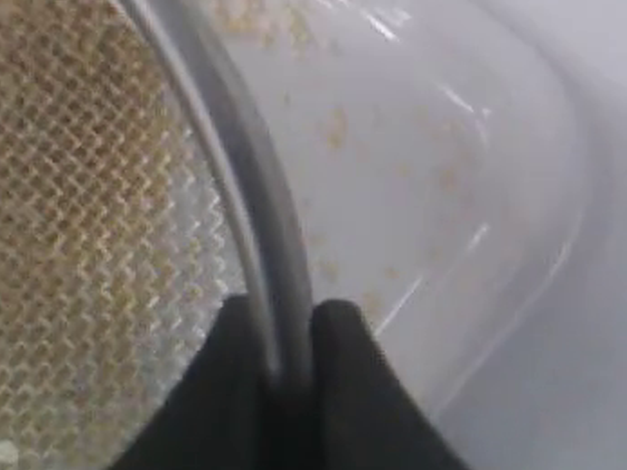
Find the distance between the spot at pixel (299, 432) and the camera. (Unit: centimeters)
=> The camera is 10.0cm from the spot at pixel (299, 432).
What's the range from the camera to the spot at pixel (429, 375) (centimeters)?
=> About 16.5cm from the camera.
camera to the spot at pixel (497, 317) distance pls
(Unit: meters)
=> 0.166m, roughly.
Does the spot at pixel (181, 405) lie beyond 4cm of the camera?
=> Yes.
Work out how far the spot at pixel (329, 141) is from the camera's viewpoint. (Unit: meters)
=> I'd say 0.162m.
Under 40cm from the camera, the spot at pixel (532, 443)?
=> Yes.
